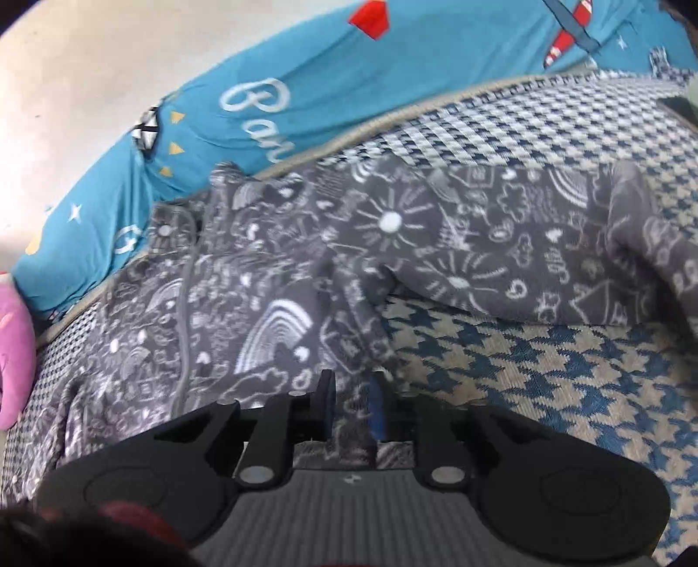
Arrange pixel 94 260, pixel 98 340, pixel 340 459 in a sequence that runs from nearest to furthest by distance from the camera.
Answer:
pixel 340 459 < pixel 98 340 < pixel 94 260

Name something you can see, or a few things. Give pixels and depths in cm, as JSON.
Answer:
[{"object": "bed", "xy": [545, 362], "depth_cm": 14.9}]

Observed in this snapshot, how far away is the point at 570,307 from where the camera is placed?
0.480ft

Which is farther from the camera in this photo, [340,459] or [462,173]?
[462,173]

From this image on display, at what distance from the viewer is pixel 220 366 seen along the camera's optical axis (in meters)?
0.232

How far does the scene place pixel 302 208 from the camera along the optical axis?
278mm

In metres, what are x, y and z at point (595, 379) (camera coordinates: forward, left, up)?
(0.127, -0.124, -0.038)

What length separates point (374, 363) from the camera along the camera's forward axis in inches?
6.53

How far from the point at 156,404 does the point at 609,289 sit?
0.338 meters

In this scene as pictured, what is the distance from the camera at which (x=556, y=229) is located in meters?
0.181

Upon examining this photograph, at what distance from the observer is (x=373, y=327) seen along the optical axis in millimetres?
173

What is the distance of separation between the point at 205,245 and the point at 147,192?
178mm

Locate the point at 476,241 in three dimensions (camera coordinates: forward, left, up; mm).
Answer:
(202, -83, 41)

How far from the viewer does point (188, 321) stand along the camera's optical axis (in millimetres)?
261

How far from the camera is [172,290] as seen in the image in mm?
296

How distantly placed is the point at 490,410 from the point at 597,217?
0.597ft

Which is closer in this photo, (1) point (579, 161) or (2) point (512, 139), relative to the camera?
(1) point (579, 161)

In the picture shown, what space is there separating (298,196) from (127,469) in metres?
0.278
